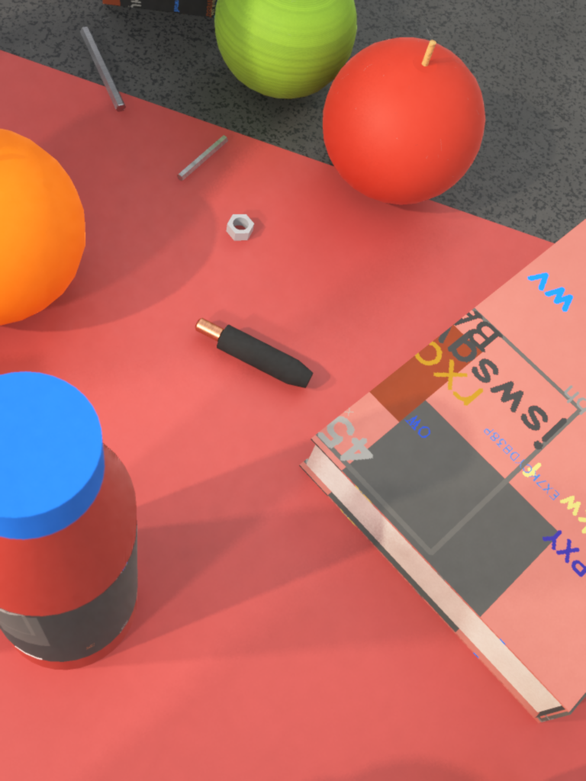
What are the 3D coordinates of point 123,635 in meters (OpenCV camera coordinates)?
(-0.053, 0.077, 0.263)

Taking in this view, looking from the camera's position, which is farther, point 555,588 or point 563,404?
point 563,404

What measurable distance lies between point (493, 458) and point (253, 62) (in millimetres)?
193

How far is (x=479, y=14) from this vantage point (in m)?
0.438

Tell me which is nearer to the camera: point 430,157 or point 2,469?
point 2,469

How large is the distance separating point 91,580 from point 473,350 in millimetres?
176

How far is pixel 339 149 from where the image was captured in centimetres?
33.6

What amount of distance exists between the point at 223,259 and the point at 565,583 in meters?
0.178

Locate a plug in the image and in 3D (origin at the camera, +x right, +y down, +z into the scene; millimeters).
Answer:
[256, 353], at (-13, -14, 312)

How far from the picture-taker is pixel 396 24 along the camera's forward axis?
0.424m

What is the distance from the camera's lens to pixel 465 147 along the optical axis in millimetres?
330

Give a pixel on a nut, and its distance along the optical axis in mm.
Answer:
(242, 222), 348 mm

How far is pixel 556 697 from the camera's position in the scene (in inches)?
10.08

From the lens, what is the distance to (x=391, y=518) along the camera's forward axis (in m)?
0.274

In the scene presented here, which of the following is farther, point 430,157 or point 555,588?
point 430,157

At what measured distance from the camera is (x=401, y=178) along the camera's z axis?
1.086 feet

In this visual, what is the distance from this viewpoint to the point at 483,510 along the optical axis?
0.281 m

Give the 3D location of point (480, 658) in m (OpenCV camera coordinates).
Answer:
(0.063, 0.090, 0.282)

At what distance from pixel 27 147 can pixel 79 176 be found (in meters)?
0.070
